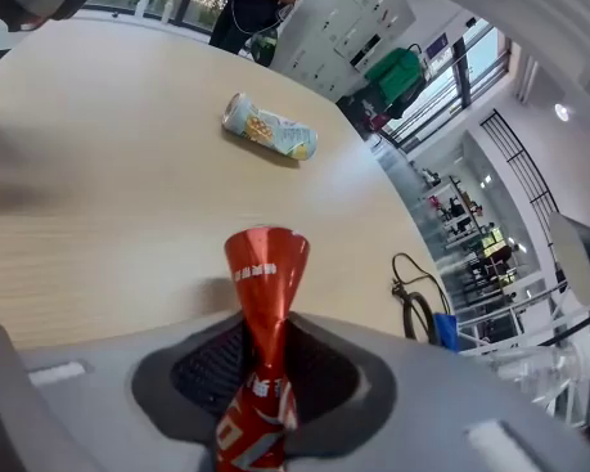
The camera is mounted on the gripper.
Prompt: Is pixel (319, 61) nearer to the point the photo was taken from than pixel (346, 124)? Return JSON.
Response: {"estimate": false}

Prompt: Which is nearer to the camera, would you say: pixel (329, 50) or pixel (126, 180)? Return JSON.
Response: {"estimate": "pixel (126, 180)"}

Prompt: Could you check if pixel (120, 225) is closer to the camera than 6 cm? Return JSON.
Response: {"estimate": false}

